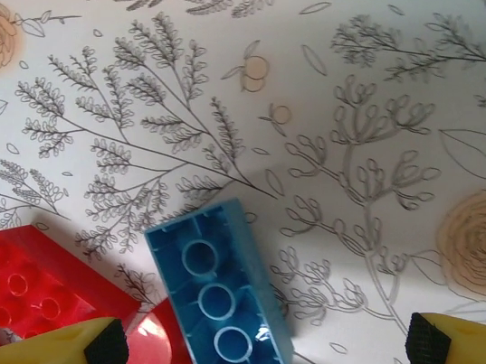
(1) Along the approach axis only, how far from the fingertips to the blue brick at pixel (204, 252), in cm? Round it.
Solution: 4 centimeters
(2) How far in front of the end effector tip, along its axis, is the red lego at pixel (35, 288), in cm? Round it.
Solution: 4 centimeters
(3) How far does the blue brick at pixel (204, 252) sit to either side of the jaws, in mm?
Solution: 22 millimeters left
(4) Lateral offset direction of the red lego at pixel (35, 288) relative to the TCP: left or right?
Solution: left
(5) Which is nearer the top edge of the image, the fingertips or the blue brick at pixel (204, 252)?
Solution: the blue brick at pixel (204, 252)
